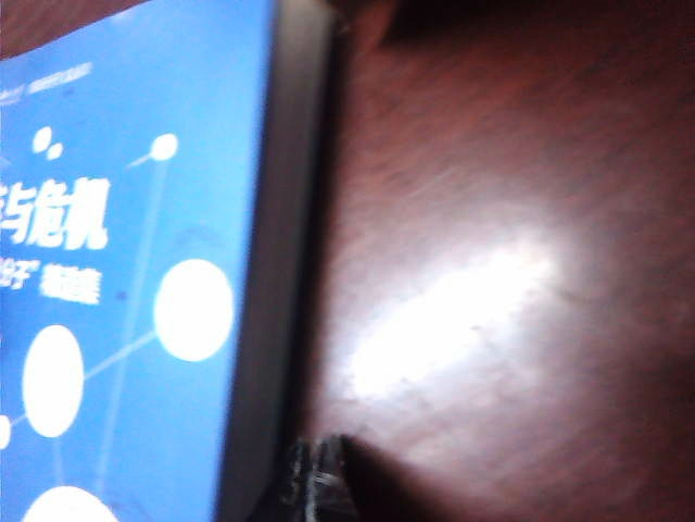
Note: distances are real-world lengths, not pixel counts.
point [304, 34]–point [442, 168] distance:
4 centimeters
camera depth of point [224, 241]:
10 centimeters
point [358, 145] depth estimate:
11 centimeters
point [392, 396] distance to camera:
10 centimeters
